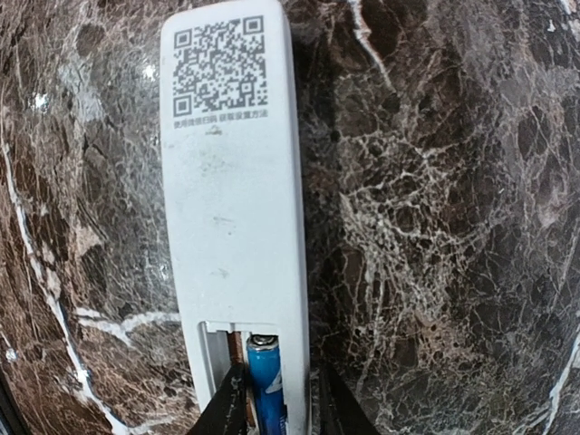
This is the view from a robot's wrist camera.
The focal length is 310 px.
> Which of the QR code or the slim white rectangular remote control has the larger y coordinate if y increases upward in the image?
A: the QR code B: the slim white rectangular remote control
A
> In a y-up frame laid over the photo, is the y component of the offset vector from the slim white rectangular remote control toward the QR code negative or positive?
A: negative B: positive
B
